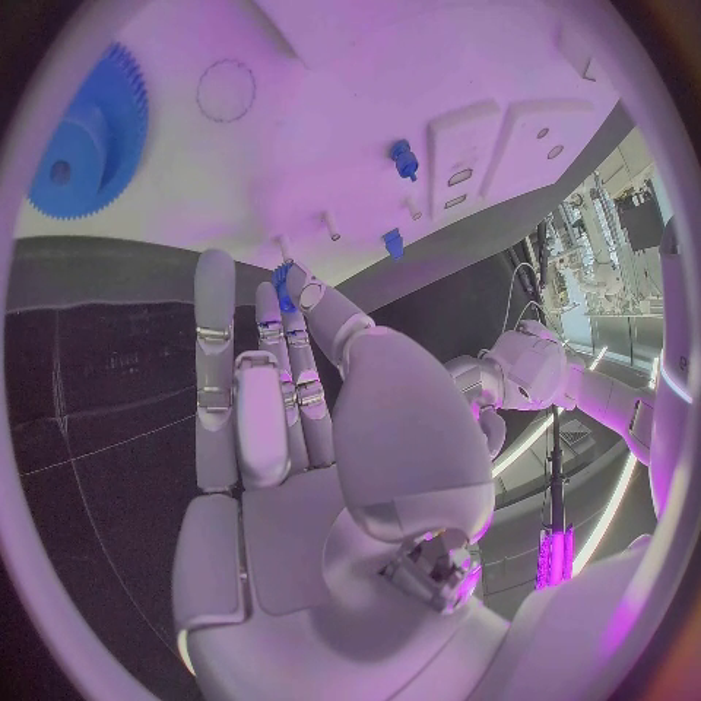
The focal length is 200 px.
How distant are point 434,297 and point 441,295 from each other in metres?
0.026

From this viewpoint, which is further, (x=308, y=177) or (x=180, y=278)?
(x=180, y=278)

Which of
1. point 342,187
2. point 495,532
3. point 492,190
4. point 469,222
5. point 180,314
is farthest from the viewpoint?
point 495,532

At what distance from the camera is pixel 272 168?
0.087 metres

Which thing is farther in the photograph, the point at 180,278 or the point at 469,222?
the point at 469,222

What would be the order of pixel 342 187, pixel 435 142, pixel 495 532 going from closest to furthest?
pixel 435 142
pixel 342 187
pixel 495 532

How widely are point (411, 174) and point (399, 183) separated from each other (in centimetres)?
3.7

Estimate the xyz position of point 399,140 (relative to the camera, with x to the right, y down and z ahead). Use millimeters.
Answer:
(35, -105, 94)

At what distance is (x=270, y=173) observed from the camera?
0.089 m

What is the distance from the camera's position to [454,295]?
1.987 ft

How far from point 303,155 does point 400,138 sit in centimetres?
6.1

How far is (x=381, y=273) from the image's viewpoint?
0.348 metres

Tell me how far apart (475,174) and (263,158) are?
6.74 inches

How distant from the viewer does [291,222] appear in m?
0.136

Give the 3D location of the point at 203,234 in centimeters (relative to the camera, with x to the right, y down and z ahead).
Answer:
(-9.4, -6.2, 10.4)

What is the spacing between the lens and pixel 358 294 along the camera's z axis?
0.416 metres

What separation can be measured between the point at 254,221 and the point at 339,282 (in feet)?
0.654

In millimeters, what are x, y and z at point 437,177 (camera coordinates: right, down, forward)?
(74, -110, 123)

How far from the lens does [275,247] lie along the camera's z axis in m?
0.157

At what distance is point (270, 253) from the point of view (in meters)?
0.162

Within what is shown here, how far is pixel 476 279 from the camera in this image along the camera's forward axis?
1.872ft

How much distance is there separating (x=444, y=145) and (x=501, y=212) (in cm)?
22.6
